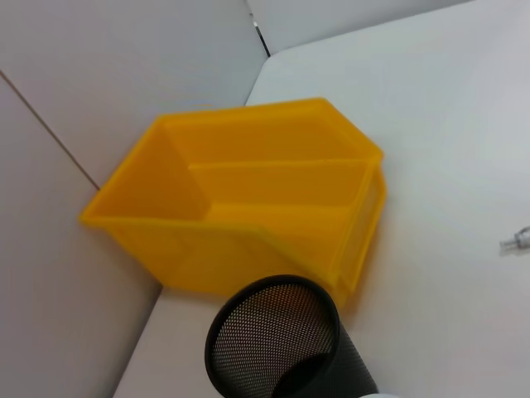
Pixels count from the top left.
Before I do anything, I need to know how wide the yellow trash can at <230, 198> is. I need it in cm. approx. 16.8 centimeters
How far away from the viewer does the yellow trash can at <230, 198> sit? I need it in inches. approx. 21.4 inches
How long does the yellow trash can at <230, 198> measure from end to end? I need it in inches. approx. 9.6 inches
